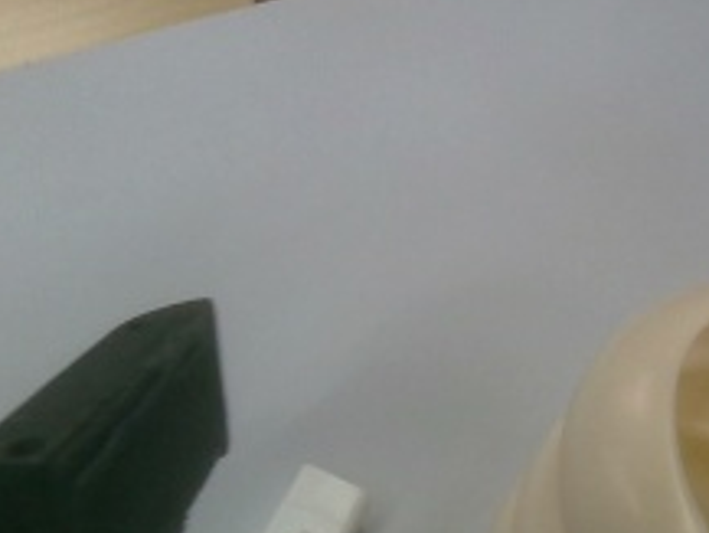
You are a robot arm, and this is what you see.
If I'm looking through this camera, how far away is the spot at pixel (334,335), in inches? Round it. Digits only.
9

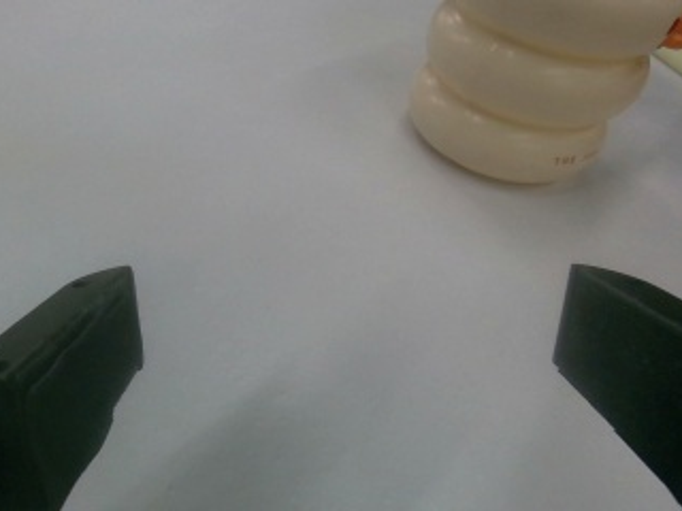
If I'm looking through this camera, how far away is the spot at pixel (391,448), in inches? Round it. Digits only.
5

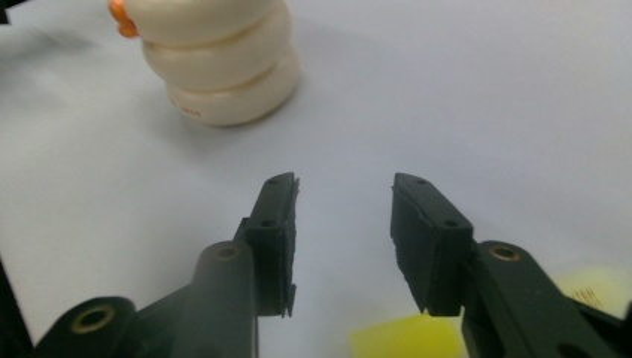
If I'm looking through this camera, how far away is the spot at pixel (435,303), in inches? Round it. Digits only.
3

